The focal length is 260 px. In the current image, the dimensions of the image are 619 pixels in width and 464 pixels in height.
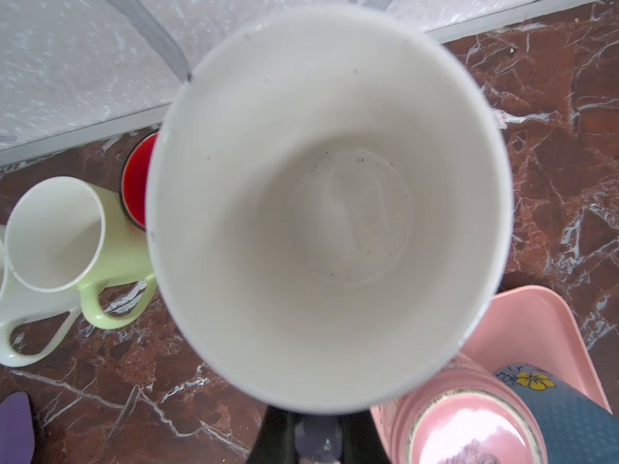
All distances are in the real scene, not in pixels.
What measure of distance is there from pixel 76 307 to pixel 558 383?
0.451 meters

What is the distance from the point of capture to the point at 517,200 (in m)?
0.260

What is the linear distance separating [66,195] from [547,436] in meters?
0.399

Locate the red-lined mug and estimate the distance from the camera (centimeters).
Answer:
(135, 188), 23.8 centimeters

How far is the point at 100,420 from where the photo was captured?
0.974 ft

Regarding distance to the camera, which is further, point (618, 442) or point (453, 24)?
point (453, 24)

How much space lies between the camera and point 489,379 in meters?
0.144

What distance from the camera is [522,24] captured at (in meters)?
0.284

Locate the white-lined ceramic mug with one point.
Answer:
(328, 209)

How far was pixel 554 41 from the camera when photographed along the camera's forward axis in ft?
0.904

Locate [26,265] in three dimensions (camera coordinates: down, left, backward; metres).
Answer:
(0.024, 0.218, -0.219)

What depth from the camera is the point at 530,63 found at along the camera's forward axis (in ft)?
0.907

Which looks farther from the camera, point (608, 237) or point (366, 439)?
point (608, 237)

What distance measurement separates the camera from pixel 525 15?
287 millimetres

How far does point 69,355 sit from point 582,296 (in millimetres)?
548

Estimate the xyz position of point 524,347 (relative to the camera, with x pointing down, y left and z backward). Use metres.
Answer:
(0.105, -0.210, -0.239)

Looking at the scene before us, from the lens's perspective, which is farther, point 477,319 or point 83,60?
point 83,60

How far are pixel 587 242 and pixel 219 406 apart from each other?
41.0cm

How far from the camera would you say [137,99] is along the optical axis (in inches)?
13.55
